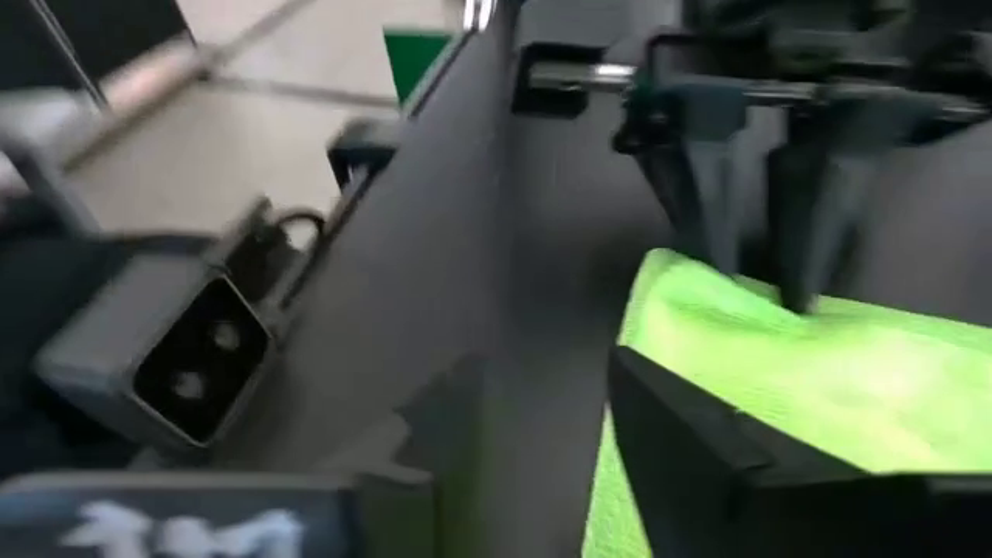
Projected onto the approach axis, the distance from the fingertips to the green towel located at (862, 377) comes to 5.1cm.
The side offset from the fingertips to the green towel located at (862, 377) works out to 11.1cm to the right.
